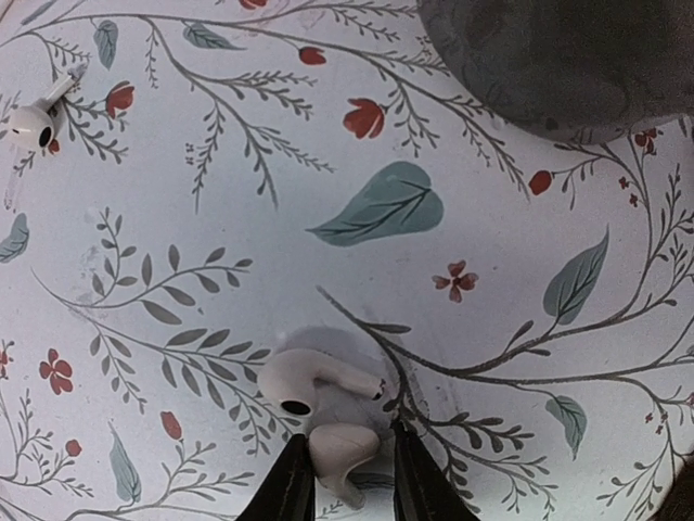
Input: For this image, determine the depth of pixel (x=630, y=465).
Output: 9.5 cm
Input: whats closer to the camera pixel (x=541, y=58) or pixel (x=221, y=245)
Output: Pixel (x=541, y=58)
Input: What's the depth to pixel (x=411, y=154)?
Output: 9.4 cm
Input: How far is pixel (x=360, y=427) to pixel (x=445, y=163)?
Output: 7.2 cm
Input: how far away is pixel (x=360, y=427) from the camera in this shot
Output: 8.9 cm
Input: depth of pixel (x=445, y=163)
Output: 9.4 cm
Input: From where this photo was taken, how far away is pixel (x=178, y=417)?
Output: 9.5 cm
